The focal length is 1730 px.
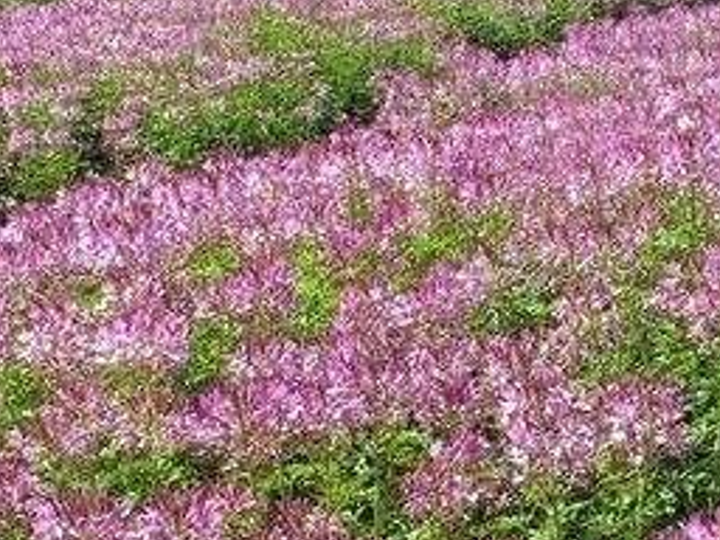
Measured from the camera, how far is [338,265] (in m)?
7.02

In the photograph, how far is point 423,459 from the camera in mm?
5068

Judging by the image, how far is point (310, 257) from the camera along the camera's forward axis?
7.19 meters

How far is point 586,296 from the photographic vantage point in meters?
6.09

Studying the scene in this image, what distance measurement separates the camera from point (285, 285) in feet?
21.4

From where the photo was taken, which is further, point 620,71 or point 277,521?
point 620,71

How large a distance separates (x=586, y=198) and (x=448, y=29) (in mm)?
7689

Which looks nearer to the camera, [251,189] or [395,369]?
[395,369]

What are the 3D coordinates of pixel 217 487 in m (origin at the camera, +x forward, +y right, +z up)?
(4.57, -0.37, -0.57)

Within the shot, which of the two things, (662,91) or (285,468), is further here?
(662,91)

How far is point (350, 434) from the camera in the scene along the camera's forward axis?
514cm

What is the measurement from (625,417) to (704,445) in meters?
0.80

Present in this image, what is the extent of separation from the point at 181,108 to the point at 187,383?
582 centimetres

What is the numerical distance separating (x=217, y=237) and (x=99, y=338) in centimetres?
177

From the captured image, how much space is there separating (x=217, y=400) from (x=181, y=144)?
6.53m

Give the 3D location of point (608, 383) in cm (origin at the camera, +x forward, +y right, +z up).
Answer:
(514, 74, -34)

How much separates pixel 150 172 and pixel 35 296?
2482 mm

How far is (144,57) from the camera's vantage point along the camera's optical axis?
41.5 feet

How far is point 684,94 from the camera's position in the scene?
1031 centimetres

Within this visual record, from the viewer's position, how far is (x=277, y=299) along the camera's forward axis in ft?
20.9

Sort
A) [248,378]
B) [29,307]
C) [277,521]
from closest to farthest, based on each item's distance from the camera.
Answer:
[277,521] < [248,378] < [29,307]

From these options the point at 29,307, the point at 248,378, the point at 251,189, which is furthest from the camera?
the point at 251,189

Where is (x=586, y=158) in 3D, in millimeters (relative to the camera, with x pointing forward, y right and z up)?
(8410, 1101, 541)
